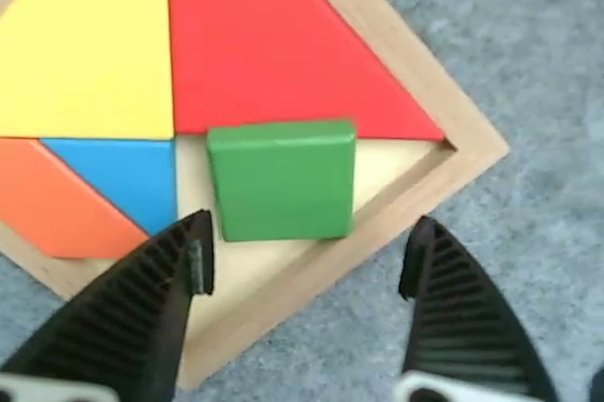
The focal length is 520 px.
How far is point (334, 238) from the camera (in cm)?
14.8
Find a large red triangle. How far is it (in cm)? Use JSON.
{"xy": [263, 24], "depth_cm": 12.3}
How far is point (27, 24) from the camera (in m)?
0.123
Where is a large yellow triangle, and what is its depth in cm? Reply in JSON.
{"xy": [78, 48], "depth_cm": 12.5}
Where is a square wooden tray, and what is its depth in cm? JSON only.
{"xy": [455, 154], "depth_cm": 13.5}
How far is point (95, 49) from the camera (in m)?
0.125
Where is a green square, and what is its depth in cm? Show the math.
Pixel: (283, 178)
Edge pixels: (214, 184), (353, 178)
Apparent size = √((353 - 214)² + (184 - 178)²) = 139 px
Physical size ≈ 3.5 cm
Distance = focal length × physical size / apparent size = 520 × 3.5 / 139 = 13.1 cm
